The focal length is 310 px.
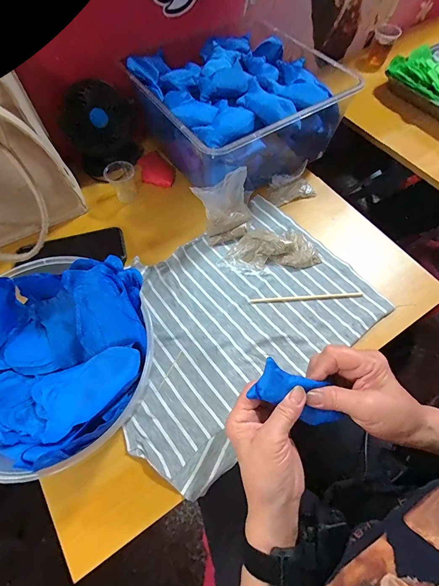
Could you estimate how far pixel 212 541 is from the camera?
405mm

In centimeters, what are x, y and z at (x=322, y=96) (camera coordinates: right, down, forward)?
(16.4, -31.2, 48.8)

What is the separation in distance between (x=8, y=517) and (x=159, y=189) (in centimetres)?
81.4

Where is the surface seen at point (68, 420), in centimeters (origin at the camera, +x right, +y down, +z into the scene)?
(-15.3, 12.9, 31.2)

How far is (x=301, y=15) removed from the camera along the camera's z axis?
0.665 metres

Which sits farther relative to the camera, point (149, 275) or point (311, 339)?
point (149, 275)

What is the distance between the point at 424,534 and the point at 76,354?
14.49 inches

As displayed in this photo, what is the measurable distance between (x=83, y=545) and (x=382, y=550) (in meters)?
0.291

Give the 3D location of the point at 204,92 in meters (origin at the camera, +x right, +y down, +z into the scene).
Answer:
(-0.024, -0.320, 0.490)

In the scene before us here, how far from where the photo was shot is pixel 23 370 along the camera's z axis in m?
0.354

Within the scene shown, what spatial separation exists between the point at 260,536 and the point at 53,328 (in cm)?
30.7

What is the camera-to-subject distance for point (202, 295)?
1.502 feet

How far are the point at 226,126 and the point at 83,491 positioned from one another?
0.500m

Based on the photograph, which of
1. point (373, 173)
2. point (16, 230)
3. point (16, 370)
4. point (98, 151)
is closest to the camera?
point (16, 370)

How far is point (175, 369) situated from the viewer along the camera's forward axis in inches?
15.94

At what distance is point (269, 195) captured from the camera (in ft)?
1.814

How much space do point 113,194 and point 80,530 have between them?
1.612 feet

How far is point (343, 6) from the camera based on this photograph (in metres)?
0.727

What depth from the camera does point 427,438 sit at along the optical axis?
0.941ft

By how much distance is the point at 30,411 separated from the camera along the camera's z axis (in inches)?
13.36

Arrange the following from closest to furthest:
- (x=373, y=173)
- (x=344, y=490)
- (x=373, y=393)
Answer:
(x=373, y=393) < (x=344, y=490) < (x=373, y=173)

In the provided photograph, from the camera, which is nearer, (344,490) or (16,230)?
(344,490)
